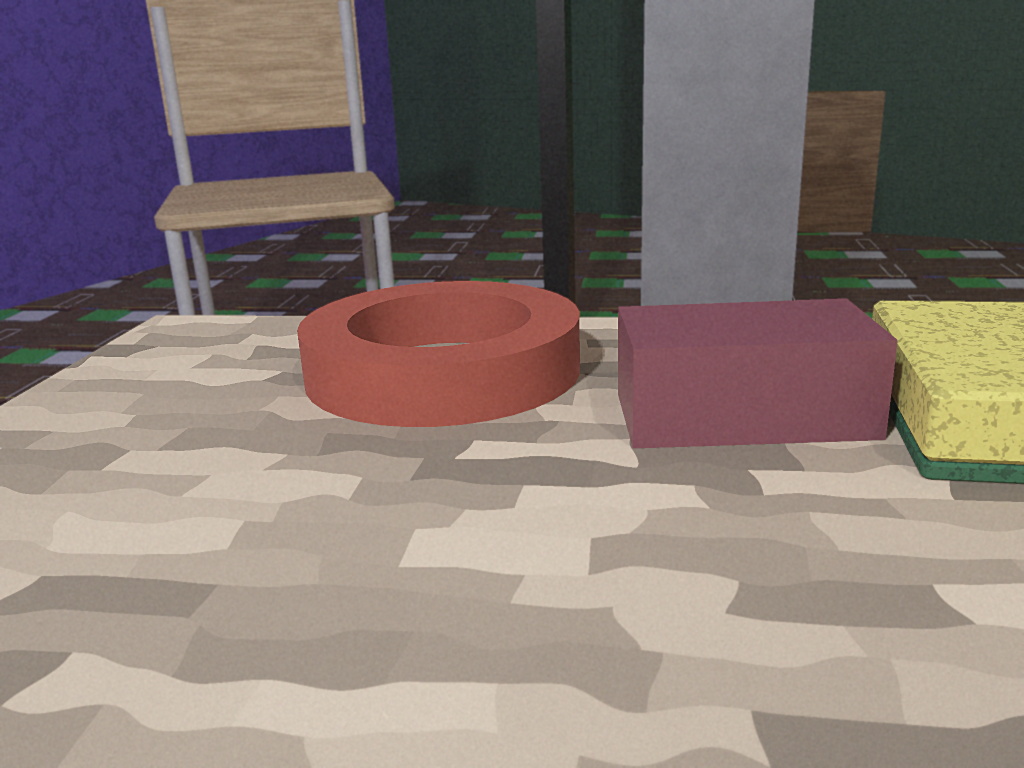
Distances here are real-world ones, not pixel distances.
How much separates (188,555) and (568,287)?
184.5 centimetres

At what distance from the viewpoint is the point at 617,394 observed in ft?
1.157

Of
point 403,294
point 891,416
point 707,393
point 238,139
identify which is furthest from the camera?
point 238,139

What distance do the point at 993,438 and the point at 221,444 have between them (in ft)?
0.827

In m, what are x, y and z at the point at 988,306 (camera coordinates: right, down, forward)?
(0.180, -0.029, 0.343)

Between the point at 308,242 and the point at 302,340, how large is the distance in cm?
335.7

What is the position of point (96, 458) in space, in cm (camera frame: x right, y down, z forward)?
(-14.5, 2.6, 31.7)

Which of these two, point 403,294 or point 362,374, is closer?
point 362,374

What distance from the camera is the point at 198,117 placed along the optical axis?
6.404 ft

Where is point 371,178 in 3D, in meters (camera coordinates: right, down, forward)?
(-0.304, -0.445, 1.967)

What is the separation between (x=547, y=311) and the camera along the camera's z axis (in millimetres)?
377

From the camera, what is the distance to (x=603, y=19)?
3612mm

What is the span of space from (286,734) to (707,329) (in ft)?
0.624

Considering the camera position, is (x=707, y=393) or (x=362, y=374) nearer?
(x=707, y=393)

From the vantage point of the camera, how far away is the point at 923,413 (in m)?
0.278

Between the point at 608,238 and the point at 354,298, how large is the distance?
10.184ft

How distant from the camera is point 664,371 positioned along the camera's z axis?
297mm

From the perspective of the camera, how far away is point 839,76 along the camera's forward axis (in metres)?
3.237

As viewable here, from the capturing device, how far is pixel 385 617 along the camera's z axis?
8.79 inches

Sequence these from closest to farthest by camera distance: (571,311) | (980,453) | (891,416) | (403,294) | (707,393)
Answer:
(980,453), (707,393), (891,416), (571,311), (403,294)

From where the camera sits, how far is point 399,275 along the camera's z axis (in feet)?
9.954

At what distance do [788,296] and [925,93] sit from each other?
6.613 ft

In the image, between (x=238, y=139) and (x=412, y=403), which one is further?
(x=238, y=139)
